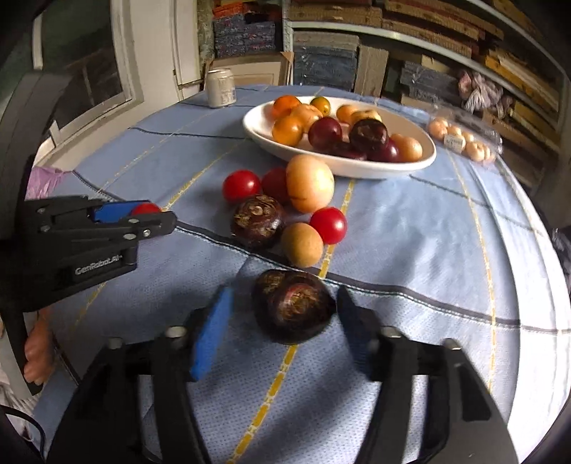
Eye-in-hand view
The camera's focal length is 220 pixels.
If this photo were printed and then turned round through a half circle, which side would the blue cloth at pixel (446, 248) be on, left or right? Left.
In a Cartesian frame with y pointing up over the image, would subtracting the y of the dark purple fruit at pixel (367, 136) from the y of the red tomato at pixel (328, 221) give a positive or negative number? Negative.
